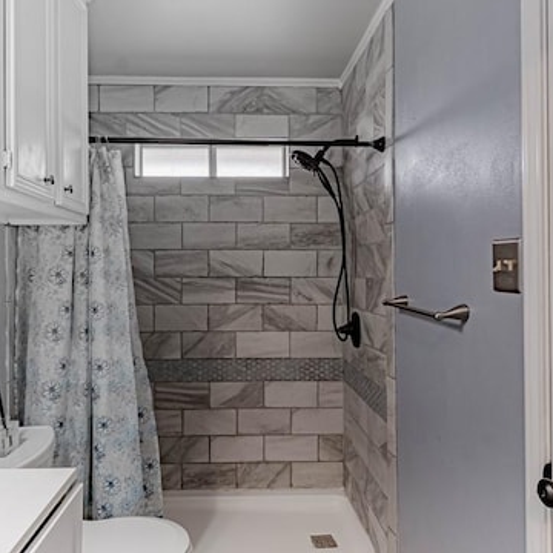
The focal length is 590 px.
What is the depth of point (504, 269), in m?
1.304
